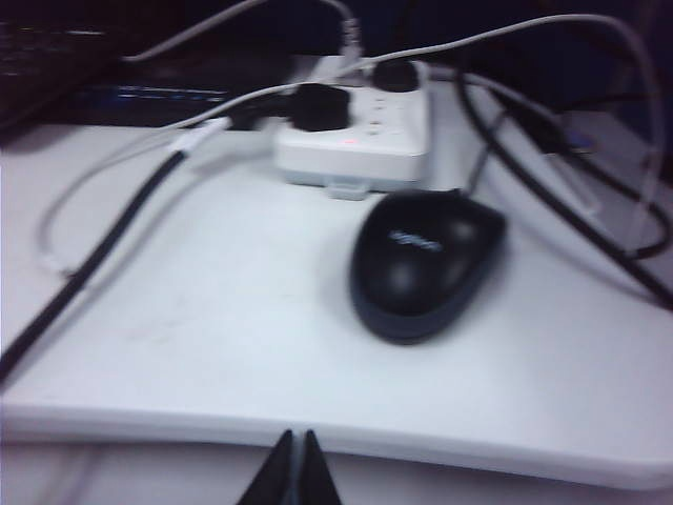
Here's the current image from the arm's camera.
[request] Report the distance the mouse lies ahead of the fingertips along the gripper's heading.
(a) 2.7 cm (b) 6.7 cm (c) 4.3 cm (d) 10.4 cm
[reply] d
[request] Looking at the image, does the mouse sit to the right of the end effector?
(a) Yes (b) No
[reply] a
